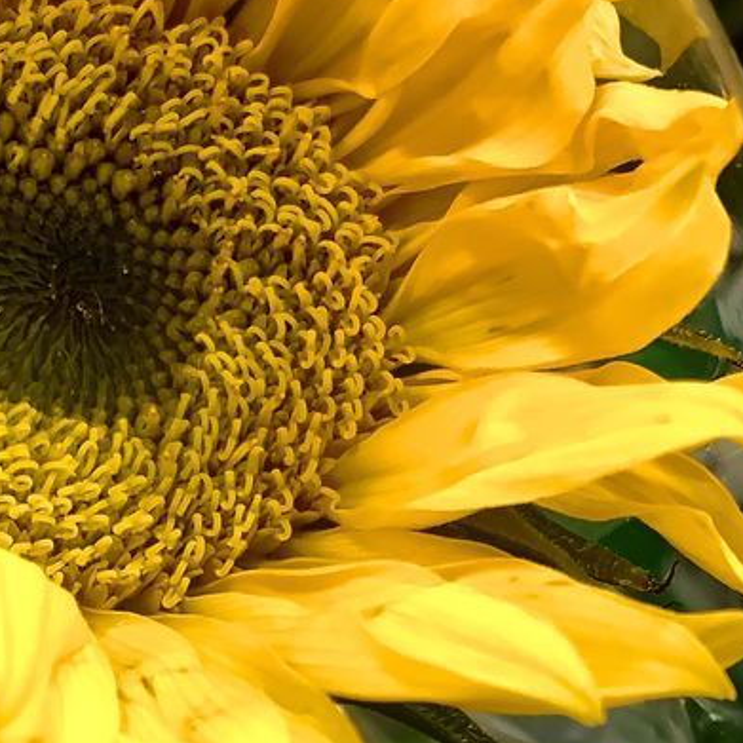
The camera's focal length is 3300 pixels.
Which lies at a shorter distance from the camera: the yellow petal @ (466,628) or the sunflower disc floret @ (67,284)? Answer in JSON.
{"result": "yellow petal"}
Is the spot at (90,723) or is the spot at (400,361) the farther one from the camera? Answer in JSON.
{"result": "spot at (400,361)"}
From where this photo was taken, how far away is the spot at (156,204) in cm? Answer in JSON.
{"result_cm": 30.5}
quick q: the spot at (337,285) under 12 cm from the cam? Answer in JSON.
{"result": false}
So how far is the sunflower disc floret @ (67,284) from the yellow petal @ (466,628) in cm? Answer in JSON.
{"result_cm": 6.3}
